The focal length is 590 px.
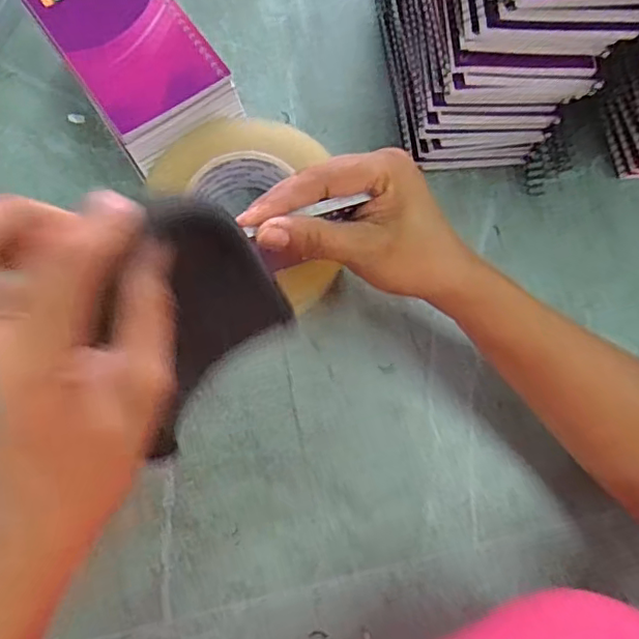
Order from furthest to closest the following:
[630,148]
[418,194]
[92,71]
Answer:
[630,148], [92,71], [418,194]

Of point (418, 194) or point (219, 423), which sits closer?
point (418, 194)

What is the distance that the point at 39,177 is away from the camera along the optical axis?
1.331 ft

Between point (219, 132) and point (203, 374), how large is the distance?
17.8cm

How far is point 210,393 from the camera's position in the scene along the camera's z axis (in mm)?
383

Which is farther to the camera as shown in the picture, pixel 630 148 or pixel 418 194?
pixel 630 148

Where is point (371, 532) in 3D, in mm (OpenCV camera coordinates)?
(30, 127, 380)

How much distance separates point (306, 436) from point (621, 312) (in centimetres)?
23.6

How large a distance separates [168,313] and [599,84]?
0.28m

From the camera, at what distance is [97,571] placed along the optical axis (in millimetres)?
357

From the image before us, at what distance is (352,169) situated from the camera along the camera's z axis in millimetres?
273

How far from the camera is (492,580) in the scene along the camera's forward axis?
379 millimetres

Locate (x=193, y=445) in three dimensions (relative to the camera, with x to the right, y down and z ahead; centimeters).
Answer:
(-7.9, 7.7, 37.6)

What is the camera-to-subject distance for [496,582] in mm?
379

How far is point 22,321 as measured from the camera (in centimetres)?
16.5

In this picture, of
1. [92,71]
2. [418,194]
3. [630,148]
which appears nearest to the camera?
[418,194]

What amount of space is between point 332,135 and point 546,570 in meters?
0.32

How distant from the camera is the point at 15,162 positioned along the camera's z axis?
408mm

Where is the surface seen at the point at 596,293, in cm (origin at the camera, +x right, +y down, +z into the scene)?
(19.2, -2.0, 42.6)

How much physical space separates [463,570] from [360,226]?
0.23 meters

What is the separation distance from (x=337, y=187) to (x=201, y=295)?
0.270ft

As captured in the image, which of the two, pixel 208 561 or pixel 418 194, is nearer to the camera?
pixel 418 194

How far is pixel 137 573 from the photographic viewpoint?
1.183 ft
